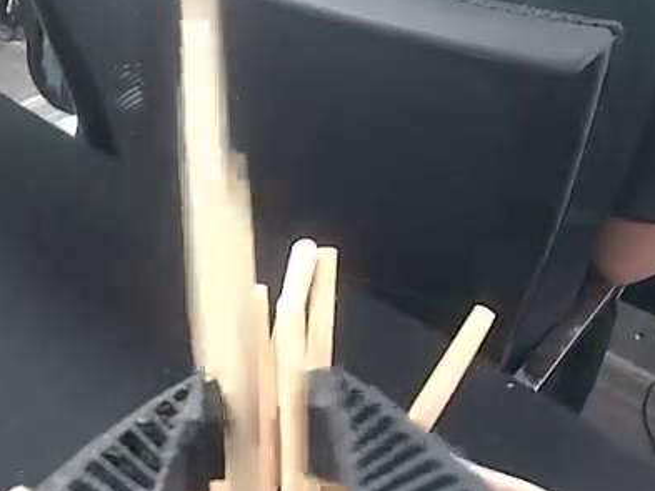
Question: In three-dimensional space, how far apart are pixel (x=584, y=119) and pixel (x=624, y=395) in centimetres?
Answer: Somewhere around 112.8 cm.

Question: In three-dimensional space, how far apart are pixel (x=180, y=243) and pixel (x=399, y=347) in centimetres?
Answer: Somewhere around 14.2 cm.

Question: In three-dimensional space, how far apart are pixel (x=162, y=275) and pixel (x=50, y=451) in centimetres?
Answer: Somewhere around 12.6 cm.

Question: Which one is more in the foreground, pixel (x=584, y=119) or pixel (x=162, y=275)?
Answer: I'd say pixel (x=584, y=119).

